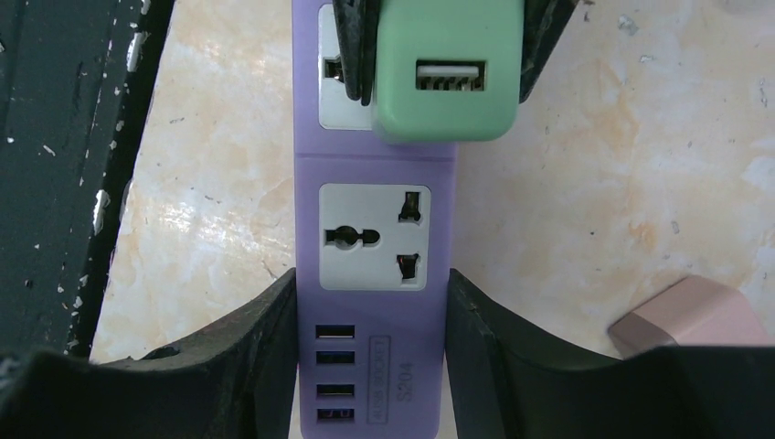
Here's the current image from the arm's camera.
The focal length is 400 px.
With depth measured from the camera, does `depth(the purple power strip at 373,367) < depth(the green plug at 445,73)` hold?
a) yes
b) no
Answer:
b) no
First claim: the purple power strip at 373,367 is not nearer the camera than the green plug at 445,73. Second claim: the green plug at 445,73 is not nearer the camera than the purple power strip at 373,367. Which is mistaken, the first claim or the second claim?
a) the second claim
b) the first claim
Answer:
a) the second claim
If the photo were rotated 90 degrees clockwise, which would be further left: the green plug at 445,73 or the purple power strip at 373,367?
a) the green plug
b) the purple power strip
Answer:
b) the purple power strip
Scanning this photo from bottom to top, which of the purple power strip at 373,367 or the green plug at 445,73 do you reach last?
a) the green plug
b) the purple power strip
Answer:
a) the green plug
